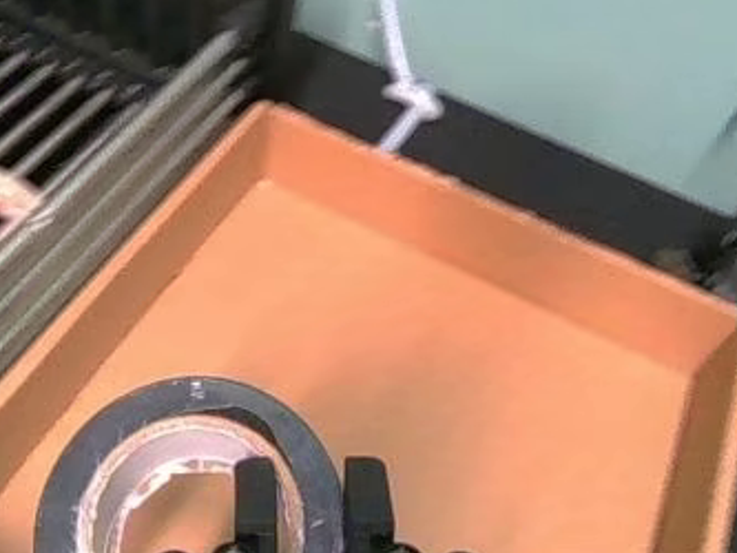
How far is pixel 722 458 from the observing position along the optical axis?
27.5 centimetres

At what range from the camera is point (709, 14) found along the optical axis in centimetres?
35.5

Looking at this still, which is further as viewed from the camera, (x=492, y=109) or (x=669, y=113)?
(x=492, y=109)

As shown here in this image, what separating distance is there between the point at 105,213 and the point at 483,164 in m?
0.187

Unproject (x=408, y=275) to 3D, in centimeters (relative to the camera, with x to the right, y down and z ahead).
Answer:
(1.5, -0.1, 35.0)

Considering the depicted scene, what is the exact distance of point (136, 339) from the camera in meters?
0.310

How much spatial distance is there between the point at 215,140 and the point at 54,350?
114 mm

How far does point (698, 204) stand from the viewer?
1.327 feet

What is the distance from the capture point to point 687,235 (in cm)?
39.1

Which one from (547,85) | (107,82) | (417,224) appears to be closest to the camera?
(417,224)

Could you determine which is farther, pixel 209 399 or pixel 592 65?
pixel 592 65

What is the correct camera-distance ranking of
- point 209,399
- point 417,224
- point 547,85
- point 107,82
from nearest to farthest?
point 209,399 → point 417,224 → point 107,82 → point 547,85

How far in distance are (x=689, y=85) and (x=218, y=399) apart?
27.8 centimetres

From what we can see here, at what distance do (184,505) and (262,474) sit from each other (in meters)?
0.114

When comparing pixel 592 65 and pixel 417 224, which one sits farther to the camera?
pixel 592 65

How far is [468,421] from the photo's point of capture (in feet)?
1.026

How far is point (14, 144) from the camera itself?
348 mm

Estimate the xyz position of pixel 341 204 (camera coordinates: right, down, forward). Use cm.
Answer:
(-1.1, -3.0, 36.2)

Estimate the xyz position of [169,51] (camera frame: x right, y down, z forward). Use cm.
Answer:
(-8.9, -10.1, 37.8)

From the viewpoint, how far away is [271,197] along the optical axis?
1.196 feet

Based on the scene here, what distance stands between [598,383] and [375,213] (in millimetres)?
107

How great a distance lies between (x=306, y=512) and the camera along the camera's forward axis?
0.177 meters

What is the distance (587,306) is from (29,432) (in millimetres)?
205
